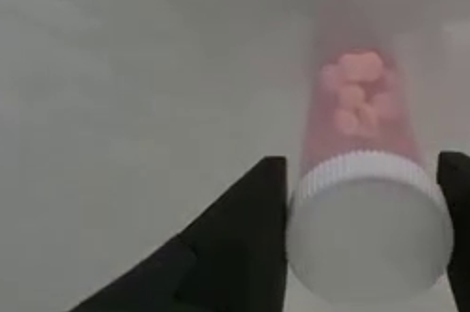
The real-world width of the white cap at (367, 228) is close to 2.3 cm.
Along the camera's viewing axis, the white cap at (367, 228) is 8.5 cm out.
